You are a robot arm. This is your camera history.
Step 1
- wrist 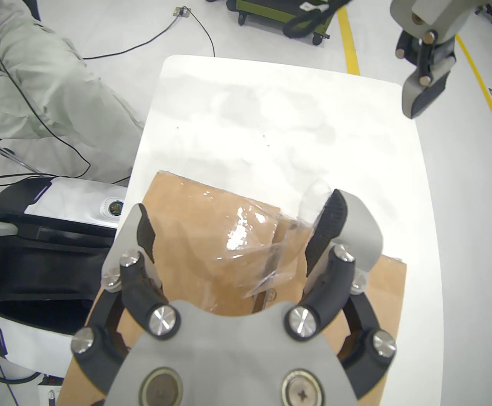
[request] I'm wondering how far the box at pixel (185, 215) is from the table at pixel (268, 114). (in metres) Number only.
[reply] 0.312
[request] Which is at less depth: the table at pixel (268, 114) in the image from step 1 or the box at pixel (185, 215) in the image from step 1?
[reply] box
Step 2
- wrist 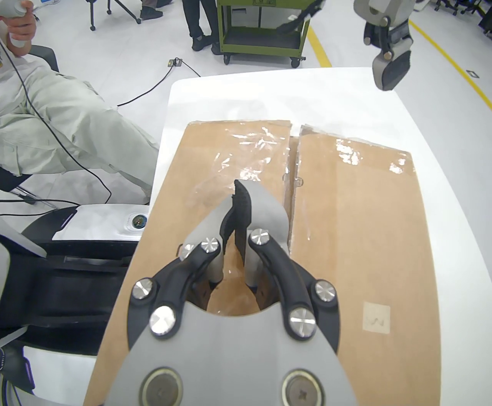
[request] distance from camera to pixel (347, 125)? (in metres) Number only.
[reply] 0.399
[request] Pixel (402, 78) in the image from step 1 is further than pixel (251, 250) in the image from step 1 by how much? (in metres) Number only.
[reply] 1.070
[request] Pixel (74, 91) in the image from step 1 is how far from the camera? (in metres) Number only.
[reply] 0.400
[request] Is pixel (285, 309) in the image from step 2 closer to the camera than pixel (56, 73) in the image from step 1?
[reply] Yes
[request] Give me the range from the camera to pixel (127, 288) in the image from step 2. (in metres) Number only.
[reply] 0.146
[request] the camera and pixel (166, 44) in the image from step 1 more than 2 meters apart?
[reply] No
